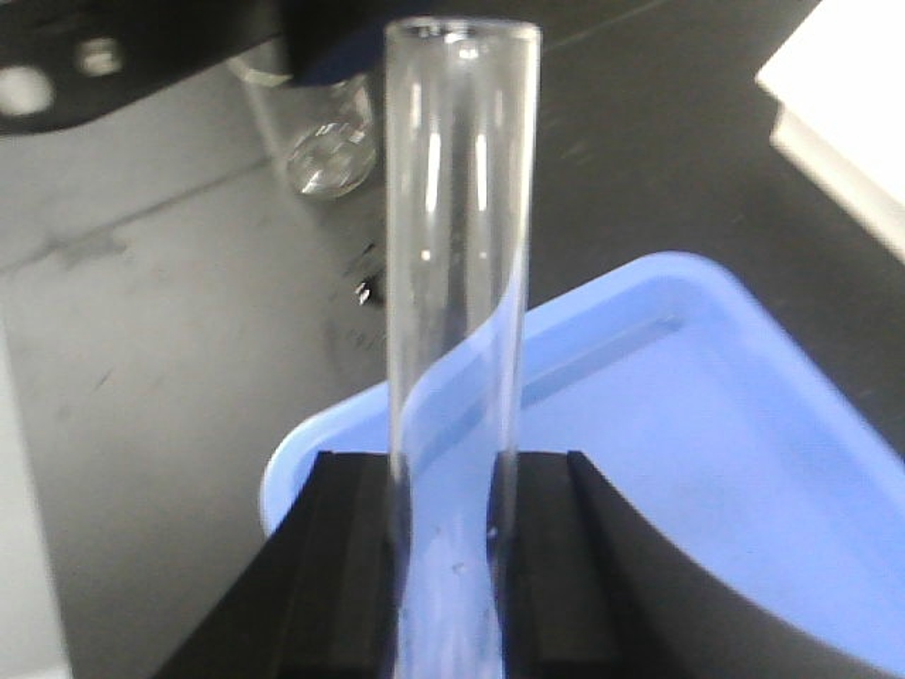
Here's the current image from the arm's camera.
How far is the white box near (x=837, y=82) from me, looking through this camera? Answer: 16.8 inches
